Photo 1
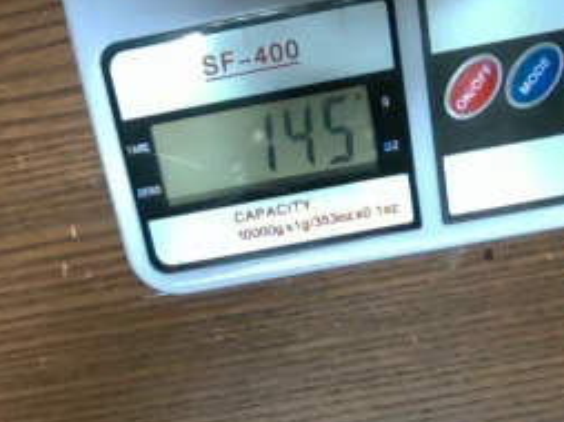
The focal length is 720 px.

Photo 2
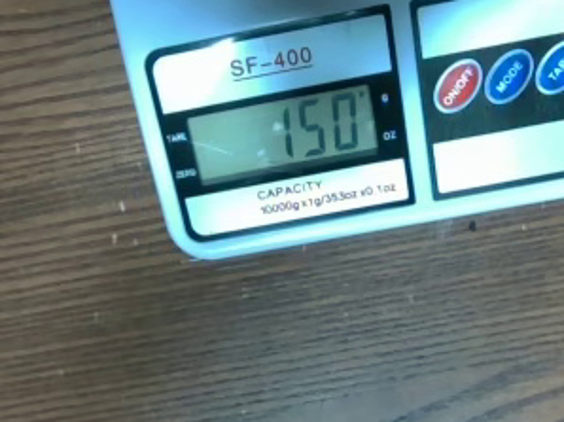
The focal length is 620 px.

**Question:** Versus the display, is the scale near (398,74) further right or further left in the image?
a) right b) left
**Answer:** a

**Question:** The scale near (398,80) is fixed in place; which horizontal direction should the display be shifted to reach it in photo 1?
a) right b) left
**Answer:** a

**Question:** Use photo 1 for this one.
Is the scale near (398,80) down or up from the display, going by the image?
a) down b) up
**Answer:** b

